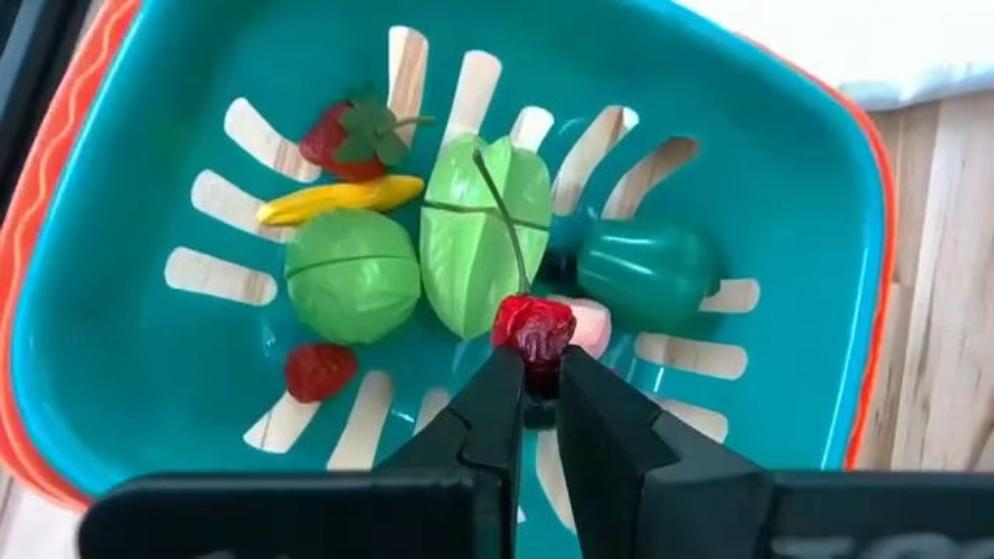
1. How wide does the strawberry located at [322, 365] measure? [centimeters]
2.6 cm.
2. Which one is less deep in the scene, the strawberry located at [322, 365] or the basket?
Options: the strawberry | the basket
the basket
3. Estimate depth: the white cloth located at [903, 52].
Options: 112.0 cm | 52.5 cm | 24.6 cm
24.6 cm
